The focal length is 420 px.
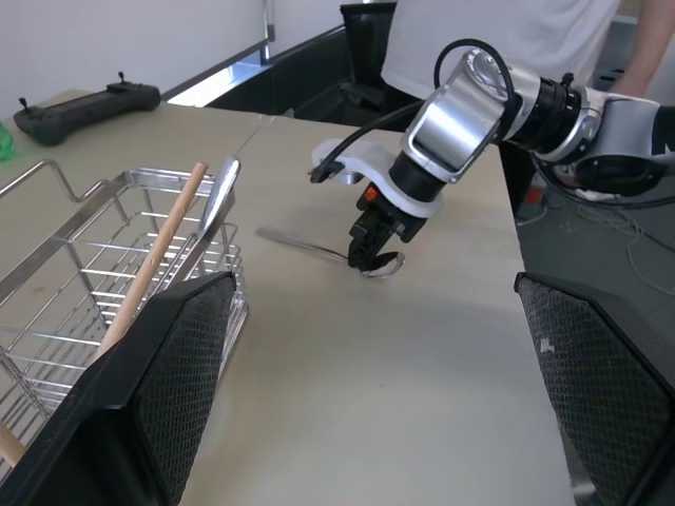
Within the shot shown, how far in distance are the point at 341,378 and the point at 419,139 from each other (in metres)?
0.193

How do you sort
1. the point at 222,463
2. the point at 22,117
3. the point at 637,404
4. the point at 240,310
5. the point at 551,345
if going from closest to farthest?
the point at 637,404 → the point at 551,345 → the point at 222,463 → the point at 240,310 → the point at 22,117

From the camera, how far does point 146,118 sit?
0.687m

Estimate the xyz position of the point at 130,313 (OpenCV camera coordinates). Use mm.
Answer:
(-89, 25, 181)

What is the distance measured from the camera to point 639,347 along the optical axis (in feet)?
0.209

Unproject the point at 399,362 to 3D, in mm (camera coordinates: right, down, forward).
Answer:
(51, 87, 339)

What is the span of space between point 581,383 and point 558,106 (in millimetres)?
322

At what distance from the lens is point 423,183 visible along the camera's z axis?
332mm

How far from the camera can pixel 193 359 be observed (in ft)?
0.248

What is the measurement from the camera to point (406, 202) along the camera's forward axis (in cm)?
33.7

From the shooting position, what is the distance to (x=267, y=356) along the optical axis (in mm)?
336

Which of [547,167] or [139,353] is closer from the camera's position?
[139,353]

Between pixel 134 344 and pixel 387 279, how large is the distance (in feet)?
1.172

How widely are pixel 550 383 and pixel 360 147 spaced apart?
0.963 ft

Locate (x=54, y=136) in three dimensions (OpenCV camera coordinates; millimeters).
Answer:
(-397, -168, 584)

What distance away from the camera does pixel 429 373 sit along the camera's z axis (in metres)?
0.333

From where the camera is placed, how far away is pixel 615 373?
67mm

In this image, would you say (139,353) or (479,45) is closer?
(139,353)

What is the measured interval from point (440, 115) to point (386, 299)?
0.171 metres

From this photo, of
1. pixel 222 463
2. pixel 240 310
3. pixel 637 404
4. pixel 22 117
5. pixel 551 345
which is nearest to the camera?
pixel 637 404

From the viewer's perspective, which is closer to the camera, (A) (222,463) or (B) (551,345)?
(B) (551,345)

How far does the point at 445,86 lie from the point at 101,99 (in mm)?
580

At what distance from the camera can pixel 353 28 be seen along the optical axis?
117.1cm
